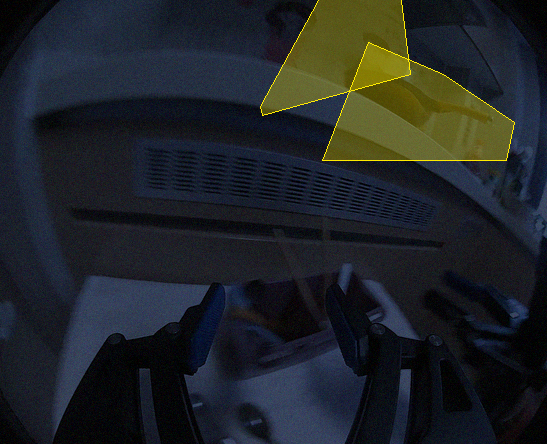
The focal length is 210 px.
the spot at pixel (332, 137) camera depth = 25 cm
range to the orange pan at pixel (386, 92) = 40 cm
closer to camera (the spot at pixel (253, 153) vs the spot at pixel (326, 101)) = The spot at pixel (326, 101)
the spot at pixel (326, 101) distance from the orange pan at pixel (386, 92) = 37 cm
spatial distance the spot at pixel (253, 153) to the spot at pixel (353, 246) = 25 cm
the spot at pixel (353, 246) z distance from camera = 37 cm
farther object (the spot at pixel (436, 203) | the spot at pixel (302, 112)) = The spot at pixel (436, 203)
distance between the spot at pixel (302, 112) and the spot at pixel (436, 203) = 38 cm
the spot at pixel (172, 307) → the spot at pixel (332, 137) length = 33 cm
